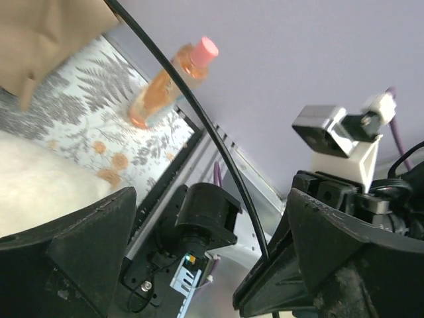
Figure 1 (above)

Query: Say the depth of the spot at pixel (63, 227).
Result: about 0.087 m
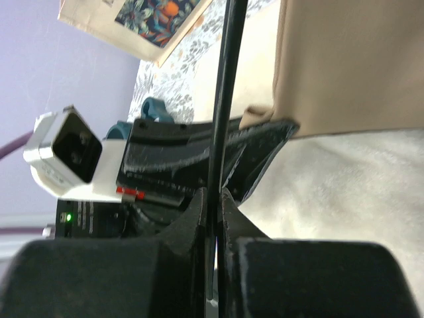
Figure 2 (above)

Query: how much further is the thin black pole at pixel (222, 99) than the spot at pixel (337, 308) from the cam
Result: about 0.054 m
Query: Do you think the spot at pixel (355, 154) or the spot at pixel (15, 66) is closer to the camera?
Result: the spot at pixel (355, 154)
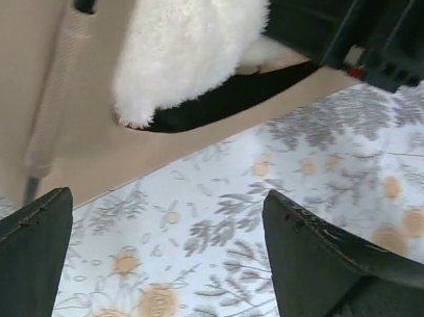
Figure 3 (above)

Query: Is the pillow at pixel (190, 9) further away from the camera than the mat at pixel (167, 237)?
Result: nope
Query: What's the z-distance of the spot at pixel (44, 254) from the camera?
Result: about 0.114 m
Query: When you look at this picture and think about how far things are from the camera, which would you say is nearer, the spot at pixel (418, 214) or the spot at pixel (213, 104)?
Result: the spot at pixel (213, 104)
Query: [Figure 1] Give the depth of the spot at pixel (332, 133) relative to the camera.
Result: about 0.194 m
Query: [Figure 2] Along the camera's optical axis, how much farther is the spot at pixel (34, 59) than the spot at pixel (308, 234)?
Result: about 0.435 m
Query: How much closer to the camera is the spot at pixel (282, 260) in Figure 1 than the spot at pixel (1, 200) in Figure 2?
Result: 0.468 m
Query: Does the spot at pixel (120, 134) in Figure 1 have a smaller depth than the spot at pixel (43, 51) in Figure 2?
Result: yep
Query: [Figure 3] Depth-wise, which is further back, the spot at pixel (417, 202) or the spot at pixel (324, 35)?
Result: the spot at pixel (417, 202)
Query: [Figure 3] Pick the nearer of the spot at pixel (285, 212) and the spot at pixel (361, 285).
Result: the spot at pixel (361, 285)
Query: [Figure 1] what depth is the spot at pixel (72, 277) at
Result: about 0.083 m
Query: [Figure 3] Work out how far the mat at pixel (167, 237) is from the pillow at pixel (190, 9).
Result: about 0.169 m
